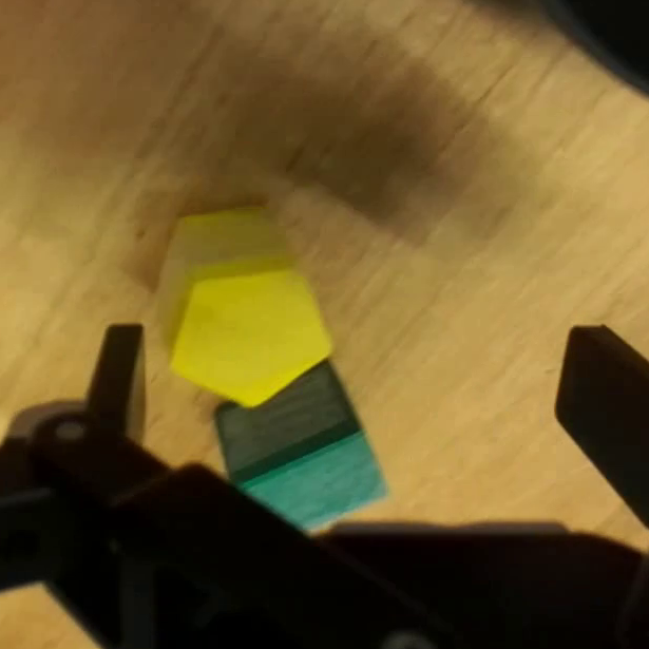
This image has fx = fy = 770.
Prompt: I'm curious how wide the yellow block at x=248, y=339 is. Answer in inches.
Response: 1.4

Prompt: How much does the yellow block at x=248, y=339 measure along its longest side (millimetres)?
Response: 51

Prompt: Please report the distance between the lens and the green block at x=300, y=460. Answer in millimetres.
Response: 210

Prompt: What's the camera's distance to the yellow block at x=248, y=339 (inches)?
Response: 7.2

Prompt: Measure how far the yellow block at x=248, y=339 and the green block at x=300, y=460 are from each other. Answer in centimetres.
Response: 4.6

